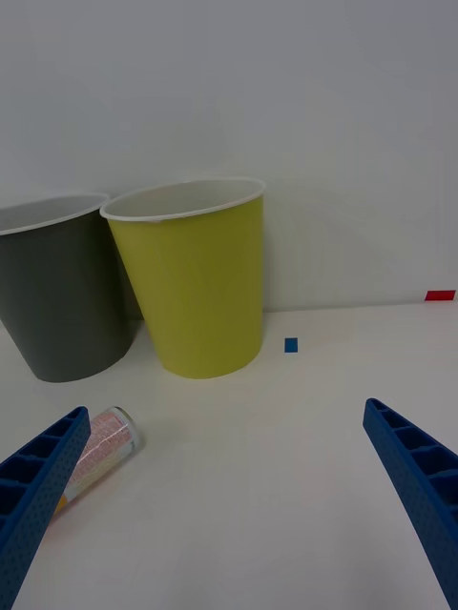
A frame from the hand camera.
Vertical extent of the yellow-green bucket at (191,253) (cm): 22.9
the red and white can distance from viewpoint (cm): 37.7
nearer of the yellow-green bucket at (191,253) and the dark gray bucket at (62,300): yellow-green bucket
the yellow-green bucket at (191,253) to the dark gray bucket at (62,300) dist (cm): 18.8
